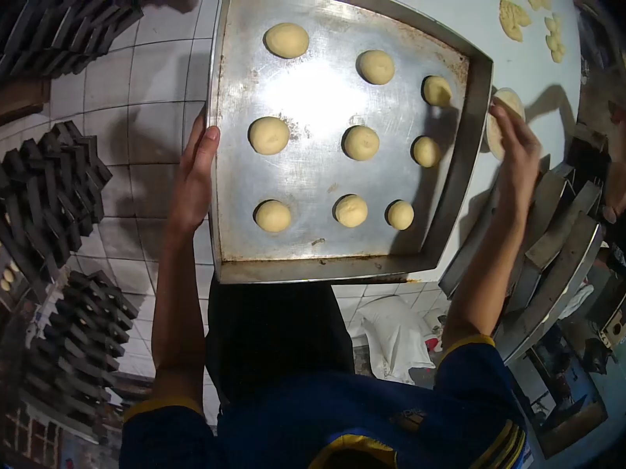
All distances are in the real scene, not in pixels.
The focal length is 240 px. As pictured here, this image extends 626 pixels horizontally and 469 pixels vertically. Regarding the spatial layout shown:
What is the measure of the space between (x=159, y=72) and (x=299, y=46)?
2.959 feet

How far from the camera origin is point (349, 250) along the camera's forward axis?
46.7cm

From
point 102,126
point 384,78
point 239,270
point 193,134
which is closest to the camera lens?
point 193,134

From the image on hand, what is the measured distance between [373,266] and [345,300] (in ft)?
4.746

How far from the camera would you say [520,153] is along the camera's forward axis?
22.4 centimetres

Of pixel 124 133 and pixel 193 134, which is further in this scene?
pixel 124 133

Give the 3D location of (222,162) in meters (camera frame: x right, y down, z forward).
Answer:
(-0.128, -0.103, 0.318)

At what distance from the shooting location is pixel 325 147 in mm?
355

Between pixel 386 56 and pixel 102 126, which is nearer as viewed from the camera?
pixel 386 56

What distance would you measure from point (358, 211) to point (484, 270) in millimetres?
229

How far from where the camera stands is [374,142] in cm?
34.1

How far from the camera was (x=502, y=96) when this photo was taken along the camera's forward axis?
0.300 metres

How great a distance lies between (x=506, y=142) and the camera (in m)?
0.239

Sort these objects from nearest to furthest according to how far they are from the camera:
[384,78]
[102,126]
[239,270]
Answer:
[384,78]
[239,270]
[102,126]

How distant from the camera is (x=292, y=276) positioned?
1.315ft

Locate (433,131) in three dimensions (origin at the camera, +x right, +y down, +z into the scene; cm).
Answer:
(22.3, -19.1, 38.2)

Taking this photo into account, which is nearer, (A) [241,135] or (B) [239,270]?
(A) [241,135]

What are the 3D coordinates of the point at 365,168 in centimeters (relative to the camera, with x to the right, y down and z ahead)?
(8.7, -11.0, 38.9)

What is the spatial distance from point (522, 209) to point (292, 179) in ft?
1.156

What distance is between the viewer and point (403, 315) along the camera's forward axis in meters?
1.669

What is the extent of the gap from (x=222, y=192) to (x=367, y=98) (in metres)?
0.265

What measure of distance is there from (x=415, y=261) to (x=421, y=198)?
138mm

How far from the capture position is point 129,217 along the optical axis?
100.1 cm
